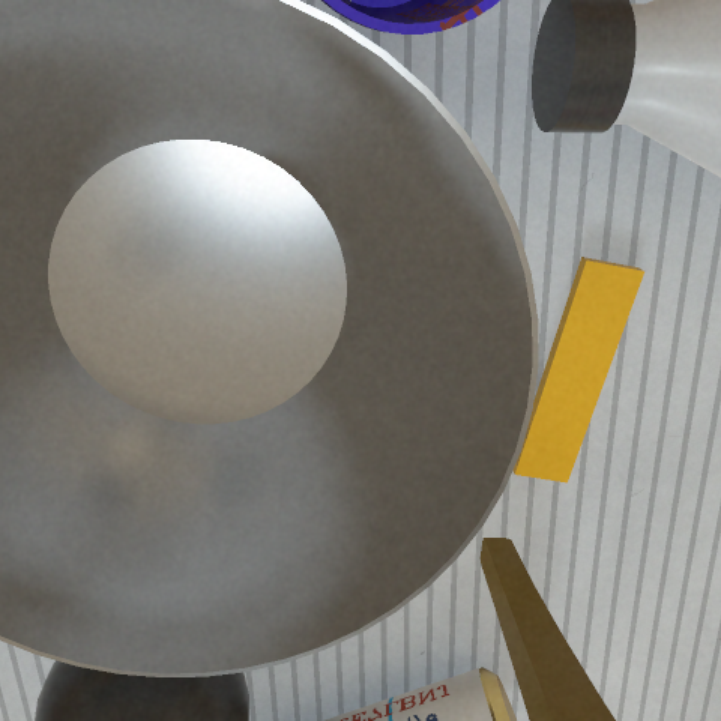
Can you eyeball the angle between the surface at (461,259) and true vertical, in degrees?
26 degrees
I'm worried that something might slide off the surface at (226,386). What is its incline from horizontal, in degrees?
0 degrees
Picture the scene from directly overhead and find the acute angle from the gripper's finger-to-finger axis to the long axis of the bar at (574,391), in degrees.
80 degrees
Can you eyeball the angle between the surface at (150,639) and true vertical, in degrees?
11 degrees
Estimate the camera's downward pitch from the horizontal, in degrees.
67 degrees
